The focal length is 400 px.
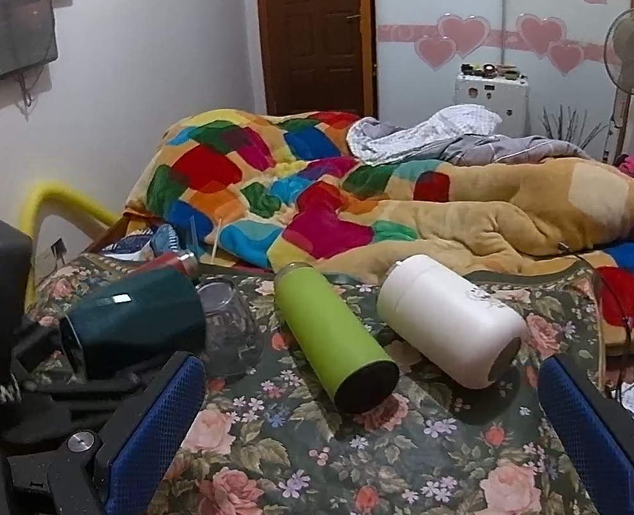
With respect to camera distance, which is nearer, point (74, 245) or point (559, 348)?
point (559, 348)

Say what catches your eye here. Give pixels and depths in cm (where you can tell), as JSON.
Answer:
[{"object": "green bottle", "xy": [335, 343], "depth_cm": 33.5}, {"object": "white flask", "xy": [451, 330], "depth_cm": 31.3}, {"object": "cup", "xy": [136, 320], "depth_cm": 20.7}, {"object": "floral cover", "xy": [355, 497], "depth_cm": 27.1}, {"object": "patchwork blanket", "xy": [380, 214], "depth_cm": 78.2}, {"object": "upside-down clear glass", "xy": [229, 333]}]

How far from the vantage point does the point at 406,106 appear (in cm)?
204.0

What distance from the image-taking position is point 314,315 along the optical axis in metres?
0.368

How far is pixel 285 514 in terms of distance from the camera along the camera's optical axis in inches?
10.44

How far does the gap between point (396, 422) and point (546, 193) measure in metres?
0.525

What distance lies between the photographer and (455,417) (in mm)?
314

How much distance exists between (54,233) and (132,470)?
1579mm

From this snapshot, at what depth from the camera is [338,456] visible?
0.995 feet

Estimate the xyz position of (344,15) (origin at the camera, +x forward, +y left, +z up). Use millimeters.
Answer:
(2324, -141, 1622)

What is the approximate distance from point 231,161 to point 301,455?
75.5 cm

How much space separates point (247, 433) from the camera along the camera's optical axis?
333 mm

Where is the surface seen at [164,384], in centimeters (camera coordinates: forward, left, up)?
(10.1, 4.3, -3.5)

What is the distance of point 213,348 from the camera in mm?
372

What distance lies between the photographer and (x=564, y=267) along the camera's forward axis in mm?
552

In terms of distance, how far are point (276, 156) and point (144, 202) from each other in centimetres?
37.0

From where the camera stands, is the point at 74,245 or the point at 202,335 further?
the point at 74,245

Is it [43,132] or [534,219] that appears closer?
[534,219]
